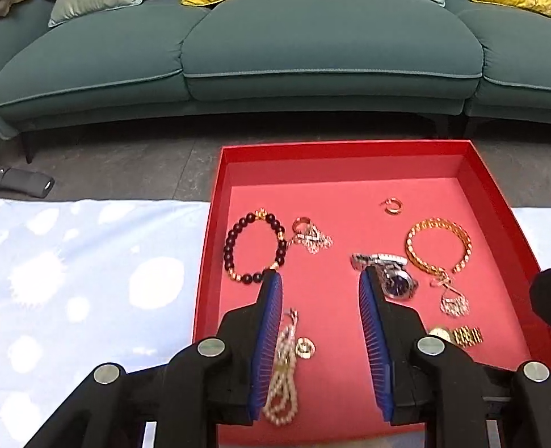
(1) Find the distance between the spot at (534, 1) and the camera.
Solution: 71.9 cm
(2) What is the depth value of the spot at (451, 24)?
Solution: 68.1 cm
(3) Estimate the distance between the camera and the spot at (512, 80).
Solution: 63.9 cm
